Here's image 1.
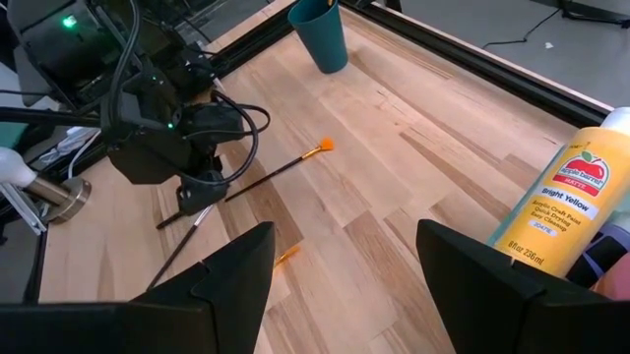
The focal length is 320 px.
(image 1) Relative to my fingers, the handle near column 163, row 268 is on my left.
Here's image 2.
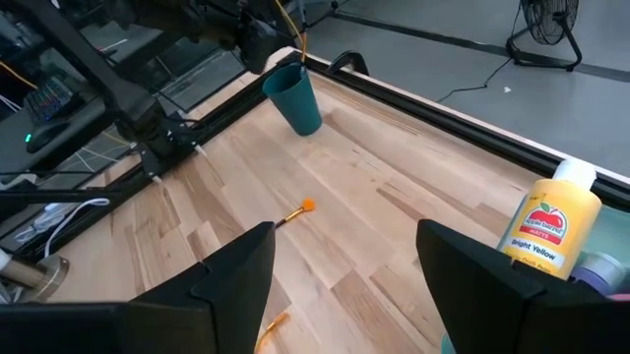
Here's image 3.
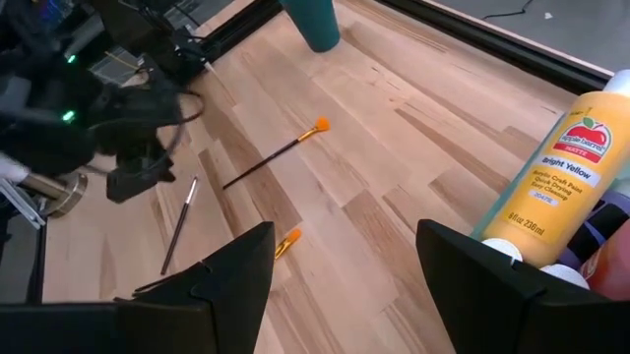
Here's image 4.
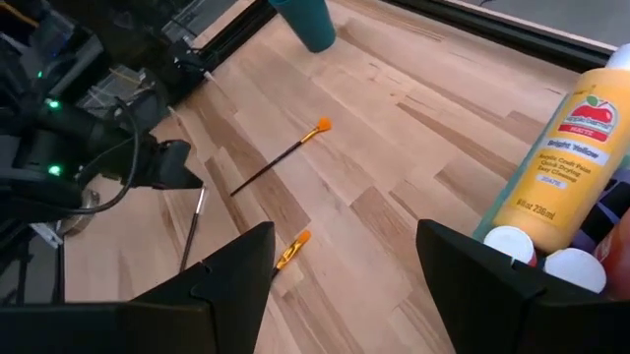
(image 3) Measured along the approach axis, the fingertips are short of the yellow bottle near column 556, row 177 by 11 cm.
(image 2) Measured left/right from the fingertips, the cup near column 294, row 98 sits 5 cm to the left.
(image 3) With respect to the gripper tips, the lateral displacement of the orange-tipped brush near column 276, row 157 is 8 cm to the left.
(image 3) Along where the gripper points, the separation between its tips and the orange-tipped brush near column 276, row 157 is 34 cm.
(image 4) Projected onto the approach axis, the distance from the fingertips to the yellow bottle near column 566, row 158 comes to 11 cm.
